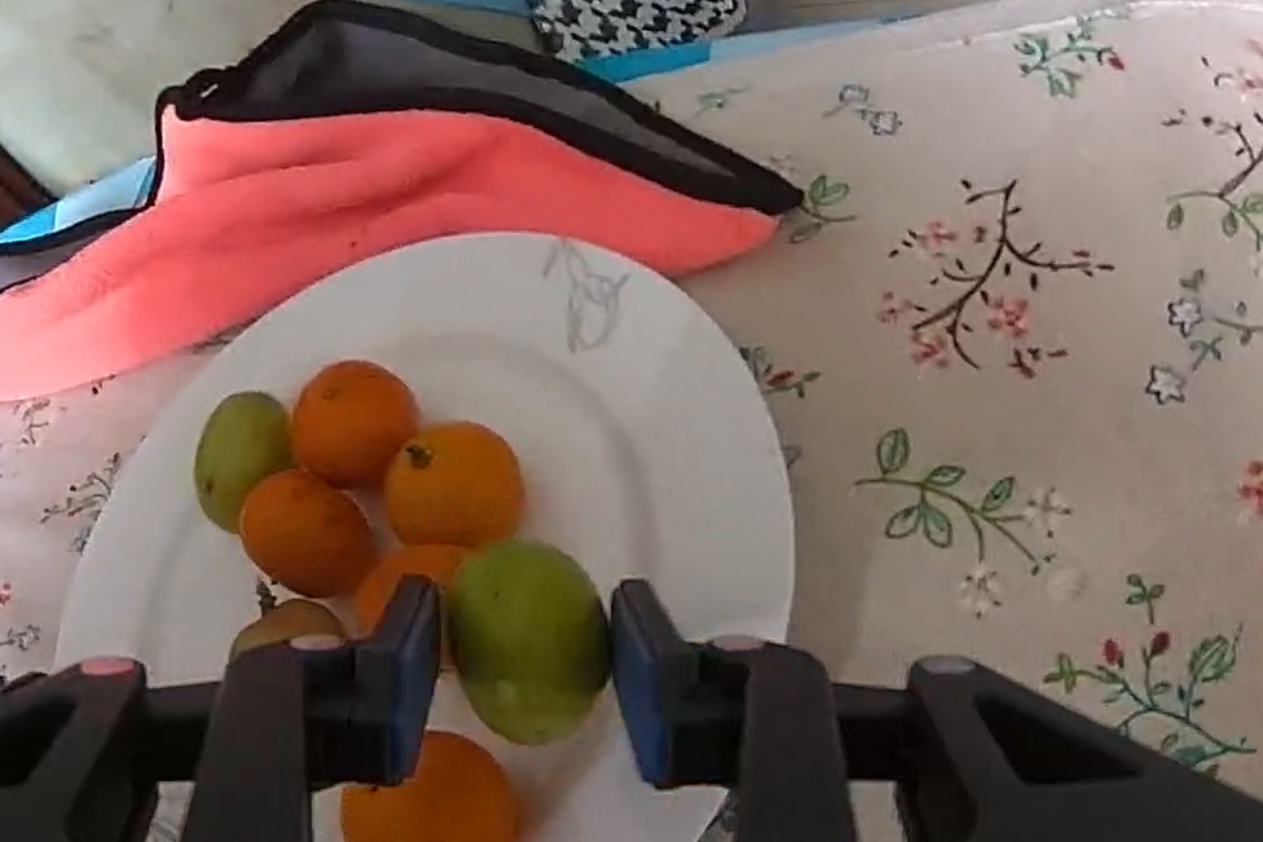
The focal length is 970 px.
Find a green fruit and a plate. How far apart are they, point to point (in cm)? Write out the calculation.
Green fruit: at (529, 636), depth ≈ 13.0 cm
Plate: at (658, 383), depth ≈ 21.1 cm
Offset across the image ≈ 4.5 cm
Depth offset = 21.1 − 13.0 = 8.1 cm
Total distance = √(offset across the image² + depth offset²) = √(4.5² + 8.1²) = 9.3 cm
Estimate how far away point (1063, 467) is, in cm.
17.1
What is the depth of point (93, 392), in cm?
34.0
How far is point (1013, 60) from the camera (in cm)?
23.0
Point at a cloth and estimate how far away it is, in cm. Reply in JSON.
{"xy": [1110, 345], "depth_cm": 17.9}
